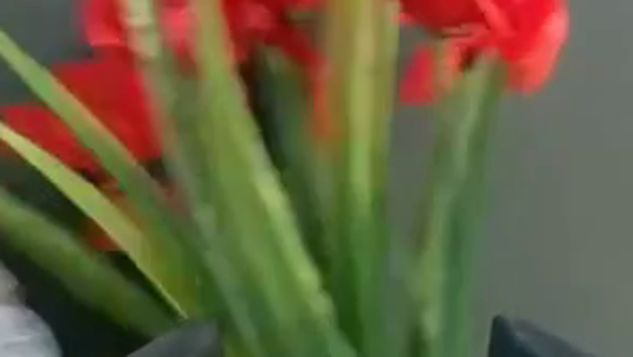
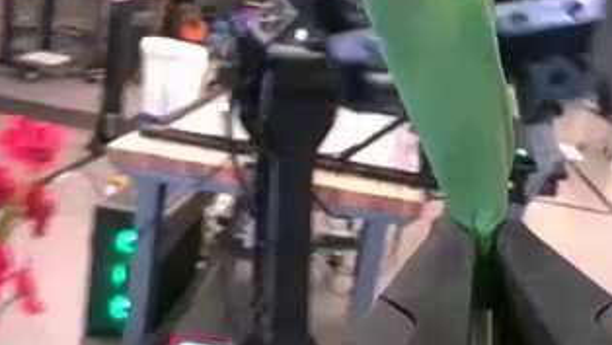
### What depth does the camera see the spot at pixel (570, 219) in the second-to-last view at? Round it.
Roughly 18 centimeters.

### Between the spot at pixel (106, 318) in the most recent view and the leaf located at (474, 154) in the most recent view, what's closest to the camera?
The leaf located at (474, 154) in the most recent view.

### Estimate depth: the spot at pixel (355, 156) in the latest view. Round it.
Roughly 172 centimeters.

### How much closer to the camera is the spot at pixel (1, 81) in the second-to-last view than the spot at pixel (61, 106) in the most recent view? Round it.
471 centimeters.

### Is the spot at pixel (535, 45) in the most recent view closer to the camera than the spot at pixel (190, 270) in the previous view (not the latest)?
No.

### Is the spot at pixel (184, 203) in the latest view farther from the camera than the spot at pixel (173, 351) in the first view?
Yes.

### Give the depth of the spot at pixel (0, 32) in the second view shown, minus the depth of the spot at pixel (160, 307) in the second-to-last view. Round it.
542 centimeters.

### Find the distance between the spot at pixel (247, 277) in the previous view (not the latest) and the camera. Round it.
Roughly 11 centimeters.

